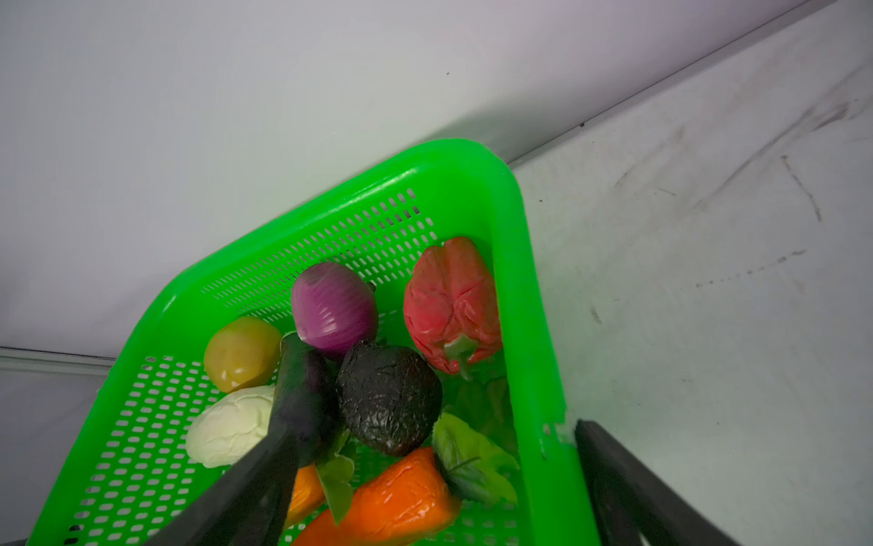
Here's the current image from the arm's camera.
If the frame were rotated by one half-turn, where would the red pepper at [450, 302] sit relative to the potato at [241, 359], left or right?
left
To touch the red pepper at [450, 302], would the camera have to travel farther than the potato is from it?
no
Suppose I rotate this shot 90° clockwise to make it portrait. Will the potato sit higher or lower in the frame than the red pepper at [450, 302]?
higher
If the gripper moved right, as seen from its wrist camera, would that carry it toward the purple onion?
no
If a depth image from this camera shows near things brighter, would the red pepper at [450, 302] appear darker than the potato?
no
